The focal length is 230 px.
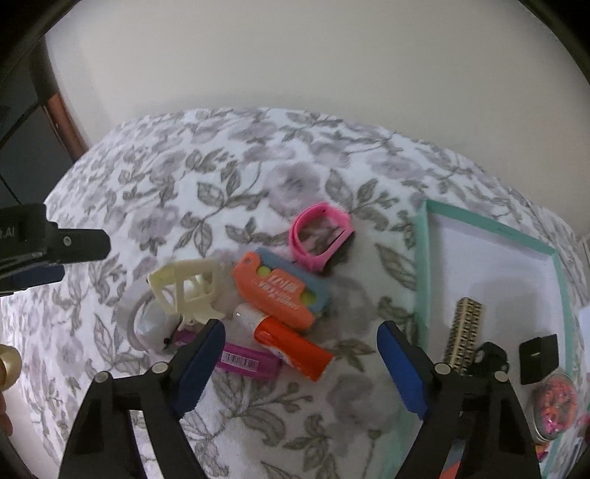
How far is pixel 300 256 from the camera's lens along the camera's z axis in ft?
0.570

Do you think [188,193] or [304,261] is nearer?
[304,261]

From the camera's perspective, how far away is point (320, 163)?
0.254 meters

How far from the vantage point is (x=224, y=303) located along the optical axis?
0.172 m

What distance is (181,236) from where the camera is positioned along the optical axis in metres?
0.208

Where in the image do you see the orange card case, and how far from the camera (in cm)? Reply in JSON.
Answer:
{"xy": [276, 290], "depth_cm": 15.4}

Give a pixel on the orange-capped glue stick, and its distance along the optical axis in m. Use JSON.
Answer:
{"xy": [283, 341], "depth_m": 0.136}

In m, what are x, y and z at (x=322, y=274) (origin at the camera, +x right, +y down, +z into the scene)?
(0.019, 0.012, 0.182)

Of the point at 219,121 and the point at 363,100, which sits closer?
the point at 363,100

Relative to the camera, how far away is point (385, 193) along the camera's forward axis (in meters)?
0.219

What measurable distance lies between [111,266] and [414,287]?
31.3 centimetres

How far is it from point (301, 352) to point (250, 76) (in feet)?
1.477

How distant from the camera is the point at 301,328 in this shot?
0.145 metres

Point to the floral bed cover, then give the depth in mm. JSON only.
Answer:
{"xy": [258, 154], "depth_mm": 269}

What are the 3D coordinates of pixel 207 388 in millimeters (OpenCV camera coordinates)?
(-67, 95, 139)

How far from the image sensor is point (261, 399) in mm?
136

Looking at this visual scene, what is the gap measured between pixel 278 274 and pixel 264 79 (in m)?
0.377

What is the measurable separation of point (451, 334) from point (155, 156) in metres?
0.457

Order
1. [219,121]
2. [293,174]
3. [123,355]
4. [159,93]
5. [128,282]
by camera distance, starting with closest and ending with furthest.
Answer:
[123,355], [128,282], [293,174], [219,121], [159,93]

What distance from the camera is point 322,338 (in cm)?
15.7
